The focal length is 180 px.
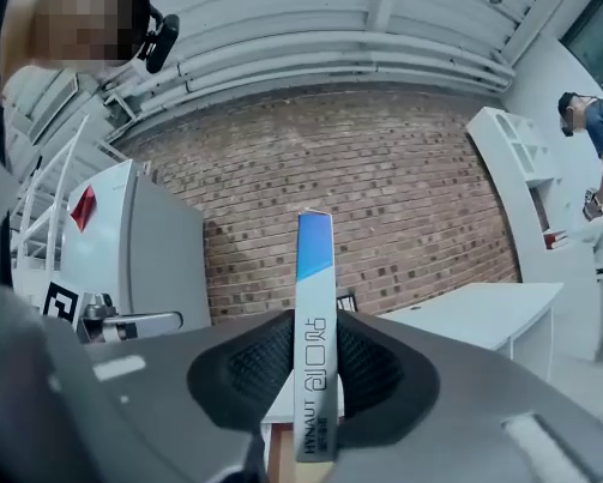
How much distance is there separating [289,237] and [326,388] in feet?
3.164

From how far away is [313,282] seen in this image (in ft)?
0.336

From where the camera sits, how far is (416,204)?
100.9 centimetres

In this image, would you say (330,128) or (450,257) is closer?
(450,257)

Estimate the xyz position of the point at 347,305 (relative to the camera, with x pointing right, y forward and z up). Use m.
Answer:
(0.241, 0.938, -0.347)

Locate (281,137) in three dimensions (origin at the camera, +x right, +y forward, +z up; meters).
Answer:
(-0.156, 1.159, 0.734)

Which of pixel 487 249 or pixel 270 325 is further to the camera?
pixel 487 249

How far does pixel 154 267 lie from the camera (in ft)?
1.976

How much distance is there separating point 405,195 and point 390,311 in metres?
0.719

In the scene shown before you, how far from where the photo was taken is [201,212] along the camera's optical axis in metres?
1.032

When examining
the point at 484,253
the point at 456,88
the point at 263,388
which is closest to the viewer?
the point at 263,388

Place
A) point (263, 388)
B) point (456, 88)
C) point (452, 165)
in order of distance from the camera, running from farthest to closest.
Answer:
1. point (456, 88)
2. point (452, 165)
3. point (263, 388)

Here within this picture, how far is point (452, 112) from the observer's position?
111.4cm

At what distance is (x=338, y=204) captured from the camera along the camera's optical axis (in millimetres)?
1048

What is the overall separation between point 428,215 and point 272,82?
164.8 cm

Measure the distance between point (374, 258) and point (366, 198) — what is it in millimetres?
369

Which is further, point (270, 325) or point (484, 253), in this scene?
point (484, 253)

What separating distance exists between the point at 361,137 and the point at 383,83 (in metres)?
0.793

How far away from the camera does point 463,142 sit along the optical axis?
3.457 ft

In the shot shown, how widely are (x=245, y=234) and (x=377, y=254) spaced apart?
782mm

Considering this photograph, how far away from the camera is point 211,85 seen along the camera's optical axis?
1.060 meters

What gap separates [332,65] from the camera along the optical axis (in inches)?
41.35

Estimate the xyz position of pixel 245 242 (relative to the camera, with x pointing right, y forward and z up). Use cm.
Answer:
(-33.3, 105.7, -0.9)
